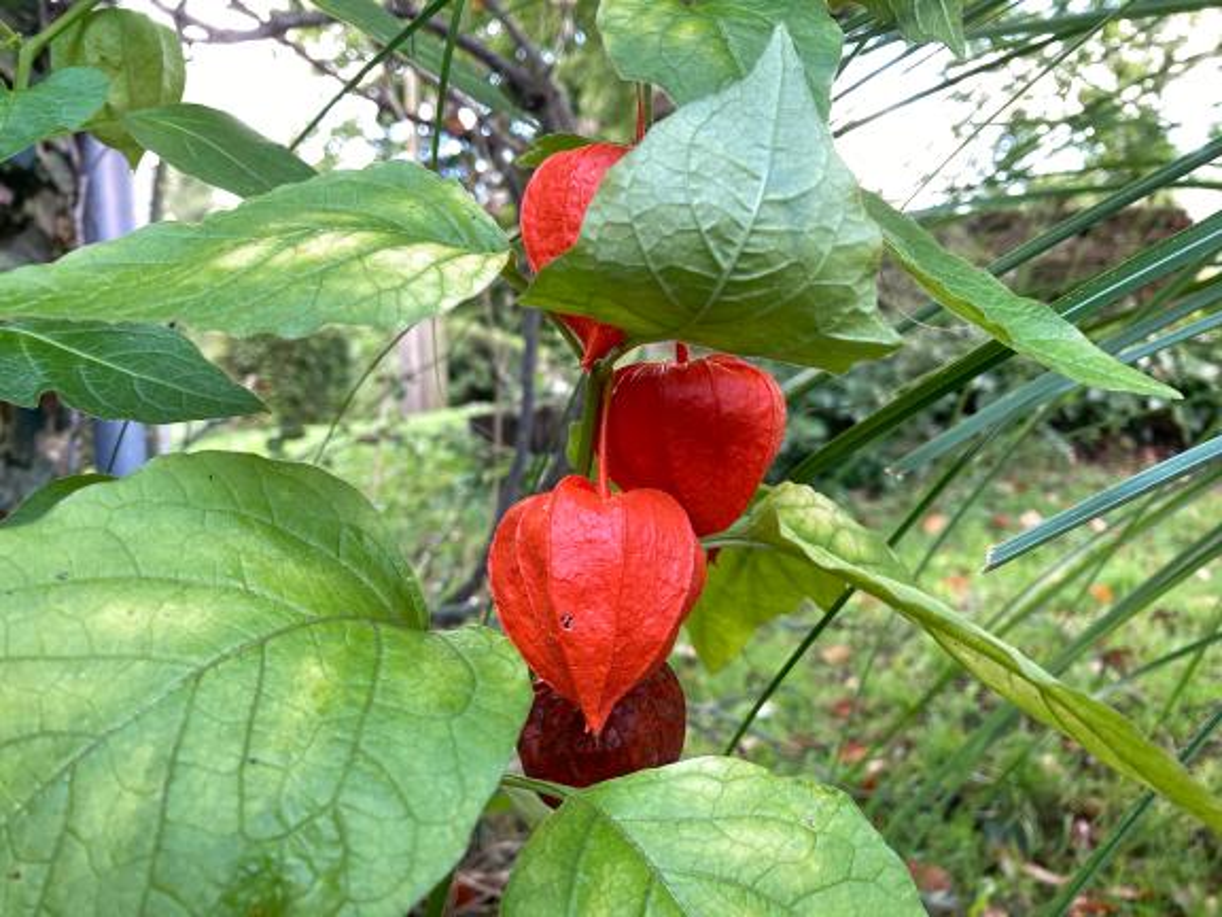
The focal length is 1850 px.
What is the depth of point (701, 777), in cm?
42.9
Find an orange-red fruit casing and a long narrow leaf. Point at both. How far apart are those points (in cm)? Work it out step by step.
Orange-red fruit casing: pixel (595, 586), depth ≈ 41.4 cm
Long narrow leaf: pixel (1002, 308), depth ≈ 40.6 cm
Gap across the image ≈ 10.8 cm
Depth gap = 41.4 − 40.6 = 0.8 cm
Distance = √(gap across the image² + depth gap²) = √(10.8² + 0.8²) = 10.8 cm
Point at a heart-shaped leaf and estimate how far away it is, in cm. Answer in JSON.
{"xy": [732, 230], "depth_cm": 38.0}
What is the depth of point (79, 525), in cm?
39.6
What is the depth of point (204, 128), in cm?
51.0
